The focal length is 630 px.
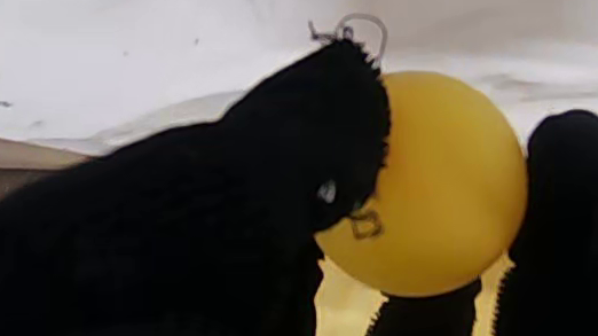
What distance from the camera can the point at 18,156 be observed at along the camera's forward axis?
538 millimetres

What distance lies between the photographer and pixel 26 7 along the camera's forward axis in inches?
9.72

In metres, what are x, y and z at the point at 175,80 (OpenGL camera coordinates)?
(-0.052, 0.037, -0.273)

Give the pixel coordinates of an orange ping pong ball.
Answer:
(430,182)

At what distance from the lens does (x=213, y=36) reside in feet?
0.76

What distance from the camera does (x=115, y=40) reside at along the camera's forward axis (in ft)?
0.83

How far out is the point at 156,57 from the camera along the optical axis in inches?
10.21

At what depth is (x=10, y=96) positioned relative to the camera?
1.122 feet

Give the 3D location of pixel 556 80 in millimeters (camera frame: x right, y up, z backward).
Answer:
(83, 28, -198)

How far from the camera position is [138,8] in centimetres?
22.6

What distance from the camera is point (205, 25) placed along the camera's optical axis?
226 millimetres
